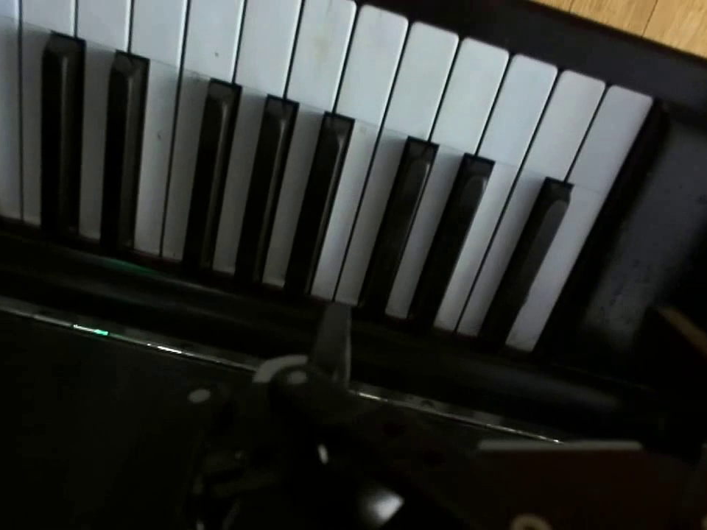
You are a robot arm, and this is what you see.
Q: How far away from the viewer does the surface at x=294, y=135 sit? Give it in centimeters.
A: The distance between the lens and the surface at x=294, y=135 is 26.6 centimeters.
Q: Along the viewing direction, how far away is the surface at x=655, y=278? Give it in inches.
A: From the lens, the surface at x=655, y=278 is about 10.8 inches away.
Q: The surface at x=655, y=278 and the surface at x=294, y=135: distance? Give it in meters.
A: Straight-line distance, the surface at x=655, y=278 to the surface at x=294, y=135: 0.200 meters.
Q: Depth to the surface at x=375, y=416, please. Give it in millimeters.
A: Looking through the camera, the surface at x=375, y=416 is about 94 millimeters away.
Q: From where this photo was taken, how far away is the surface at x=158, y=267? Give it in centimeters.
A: Looking through the camera, the surface at x=158, y=267 is about 29.1 centimeters away.
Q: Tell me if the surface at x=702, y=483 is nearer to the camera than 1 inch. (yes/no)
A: No
